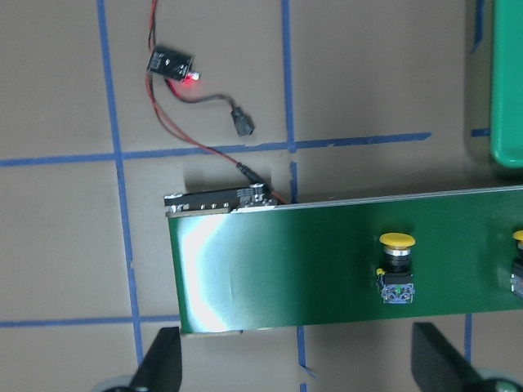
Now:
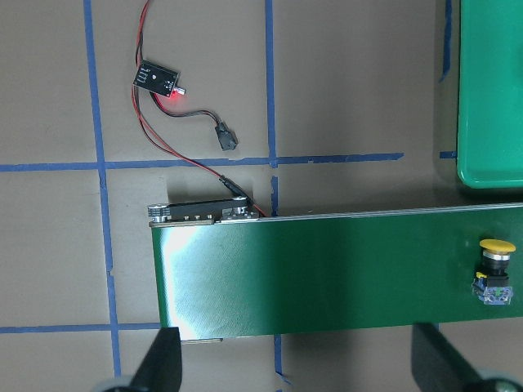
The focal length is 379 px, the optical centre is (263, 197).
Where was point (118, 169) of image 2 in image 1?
[134, 159]
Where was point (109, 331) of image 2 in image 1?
[131, 325]
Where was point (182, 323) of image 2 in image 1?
[202, 315]
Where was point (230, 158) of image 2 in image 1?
[247, 143]
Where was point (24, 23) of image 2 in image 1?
[37, 15]
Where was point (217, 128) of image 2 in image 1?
[233, 113]
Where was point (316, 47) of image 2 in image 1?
[334, 24]
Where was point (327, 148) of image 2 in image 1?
[348, 130]
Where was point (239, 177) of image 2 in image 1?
[257, 164]
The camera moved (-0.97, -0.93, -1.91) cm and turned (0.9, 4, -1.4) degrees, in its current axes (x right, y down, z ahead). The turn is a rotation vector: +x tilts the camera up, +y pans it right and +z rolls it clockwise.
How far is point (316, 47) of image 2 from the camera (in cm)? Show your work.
Same point in image 1: (334, 24)
Lens distortion: small
Corrected for the turn = (334, 24) rotated by (-0.9, -4, 1.4) degrees = (311, 34)
Shift in y = 34 - 47 = -13 px
Pixels from centre = 34 - 197 = -163 px
Depth = (focal length * move down - pixels from centre * move ahead) / shift = (379 * (-0.93) - (-163) * (-1.91)) / (-13) = (-352.47 - 311.33) / (-13) = -663.8 / (-13) = 51.1 cm
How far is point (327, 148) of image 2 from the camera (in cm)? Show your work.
Same point in image 1: (348, 130)
Lens distortion: small
Corrected for the turn = (348, 130) rotated by (-0.9, -4, 1.4) degrees = (322, 139)
Shift in y = 139 - 148 = -9 px, too small to triangulate
Depth: about 53.3 cm
